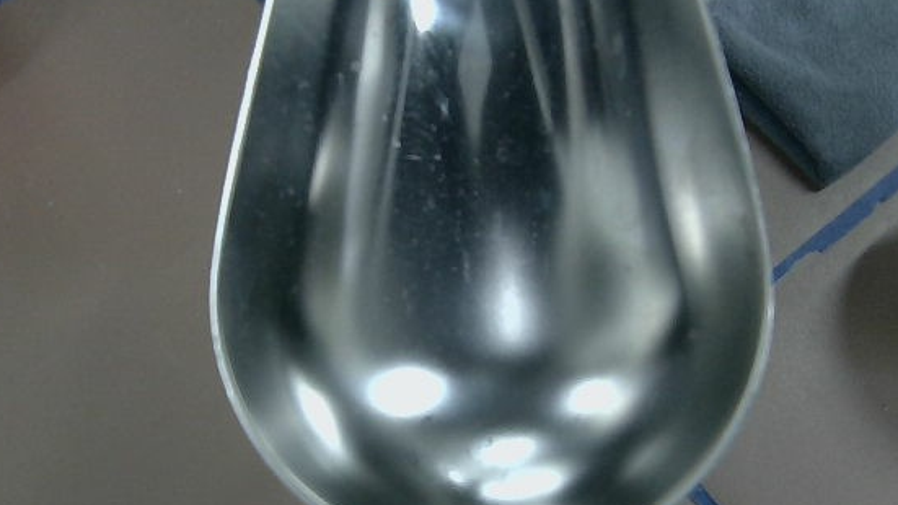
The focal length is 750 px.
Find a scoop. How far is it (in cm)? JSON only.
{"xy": [491, 310], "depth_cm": 15.9}
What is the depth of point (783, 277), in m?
0.385
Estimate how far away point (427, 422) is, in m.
0.153
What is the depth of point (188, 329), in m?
0.384
